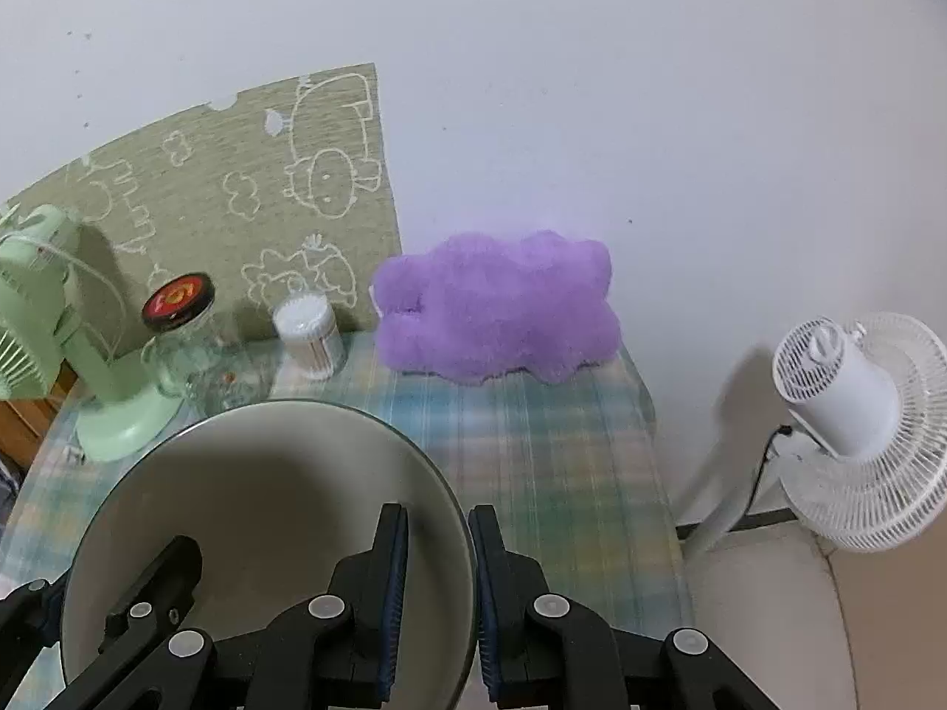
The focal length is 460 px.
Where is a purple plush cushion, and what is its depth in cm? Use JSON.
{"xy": [472, 310], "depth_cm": 38.2}
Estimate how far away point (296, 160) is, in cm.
36.0
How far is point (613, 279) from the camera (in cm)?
44.8
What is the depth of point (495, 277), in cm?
37.3
